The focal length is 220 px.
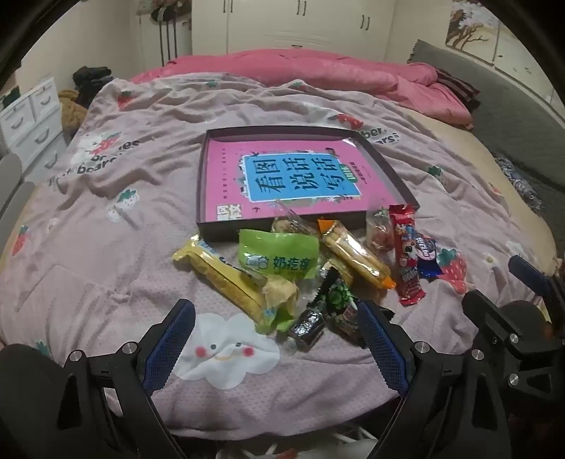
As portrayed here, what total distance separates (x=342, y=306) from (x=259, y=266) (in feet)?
0.265

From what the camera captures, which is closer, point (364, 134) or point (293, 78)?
point (364, 134)

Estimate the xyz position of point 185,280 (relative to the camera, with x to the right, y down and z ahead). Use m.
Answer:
(-0.092, 0.039, 0.201)

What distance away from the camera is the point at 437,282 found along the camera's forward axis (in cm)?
21.2

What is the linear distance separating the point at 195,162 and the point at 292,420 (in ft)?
1.208

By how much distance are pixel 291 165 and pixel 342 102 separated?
35.5cm

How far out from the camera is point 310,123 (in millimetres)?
449

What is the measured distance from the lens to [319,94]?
52.7 cm

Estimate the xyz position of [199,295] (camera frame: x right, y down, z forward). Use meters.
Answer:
(-0.076, 0.052, 0.196)

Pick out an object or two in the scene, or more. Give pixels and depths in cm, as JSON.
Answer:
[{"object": "orange-ended packet", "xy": [356, 255], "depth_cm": 21.1}, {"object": "yellow packet", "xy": [225, 278], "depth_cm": 19.6}, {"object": "blue packet", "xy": [425, 255], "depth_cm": 22.4}, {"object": "lilac strawberry-print blanket", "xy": [106, 198], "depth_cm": 26.9}, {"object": "red packet", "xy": [405, 254], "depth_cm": 20.0}, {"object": "green packet", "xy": [279, 255], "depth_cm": 19.1}]

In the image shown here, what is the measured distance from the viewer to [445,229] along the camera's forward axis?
0.862 feet

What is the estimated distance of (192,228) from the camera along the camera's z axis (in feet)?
0.792

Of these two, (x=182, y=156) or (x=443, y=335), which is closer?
(x=443, y=335)

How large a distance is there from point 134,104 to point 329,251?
659mm

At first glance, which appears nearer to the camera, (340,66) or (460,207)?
(460,207)

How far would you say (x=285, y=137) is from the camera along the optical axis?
0.382m

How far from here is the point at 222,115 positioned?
16.85 inches

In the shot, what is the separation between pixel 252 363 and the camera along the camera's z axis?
0.170 meters
